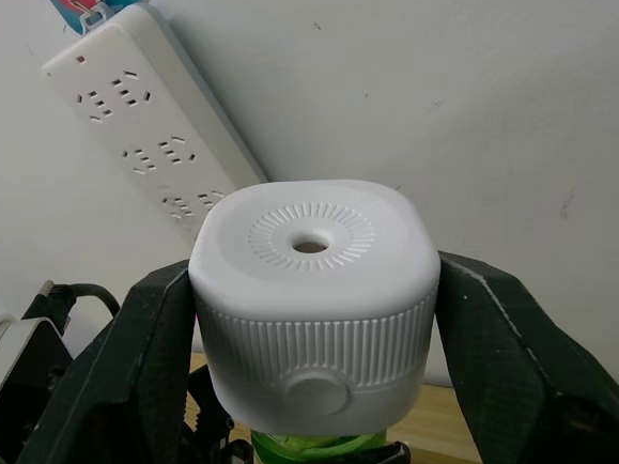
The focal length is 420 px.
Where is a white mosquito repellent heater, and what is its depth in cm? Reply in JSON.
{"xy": [313, 275], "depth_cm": 8.6}
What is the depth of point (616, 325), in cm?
24.4
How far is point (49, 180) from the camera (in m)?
0.399
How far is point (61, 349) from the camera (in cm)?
13.8
